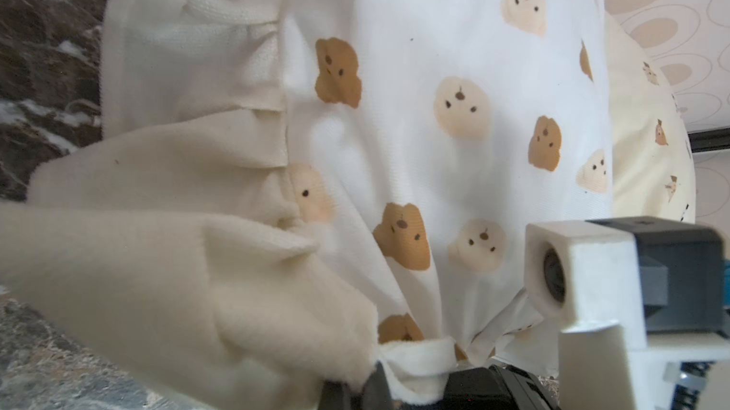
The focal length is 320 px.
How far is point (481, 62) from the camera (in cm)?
16.8
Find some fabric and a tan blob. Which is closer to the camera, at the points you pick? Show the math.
Fabric: pixel (651, 155), depth: about 36.7 cm
Tan blob: pixel (399, 235), depth: about 15.3 cm
Compare the depths: 15.3 < 36.7
Answer: tan blob
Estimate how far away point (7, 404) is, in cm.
14.2
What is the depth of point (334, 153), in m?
0.143
